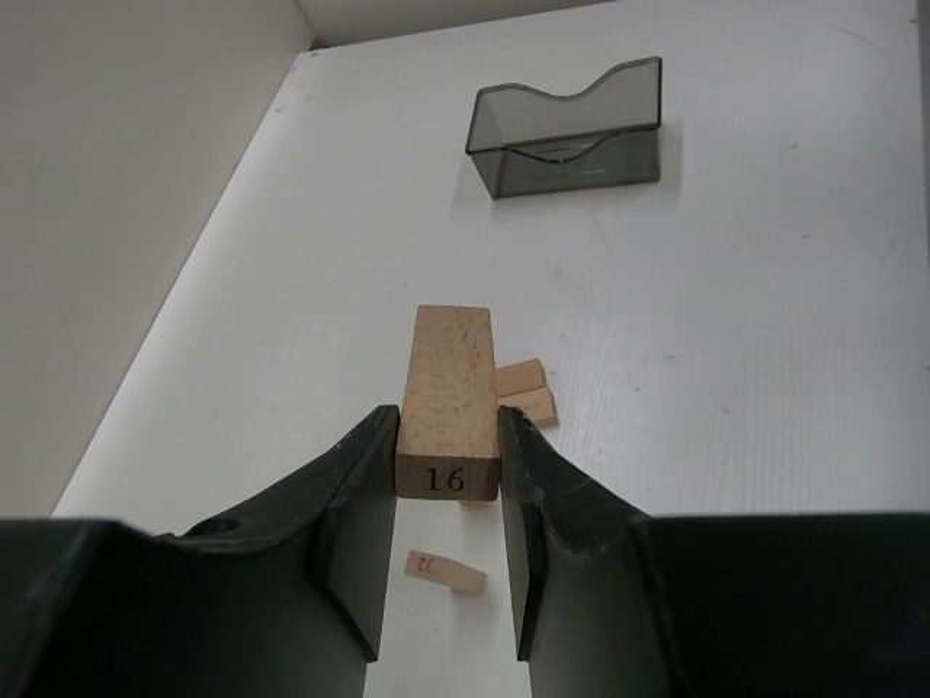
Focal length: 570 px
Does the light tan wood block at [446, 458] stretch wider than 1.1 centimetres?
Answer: Yes.
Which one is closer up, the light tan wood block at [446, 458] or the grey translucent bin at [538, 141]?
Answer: The light tan wood block.
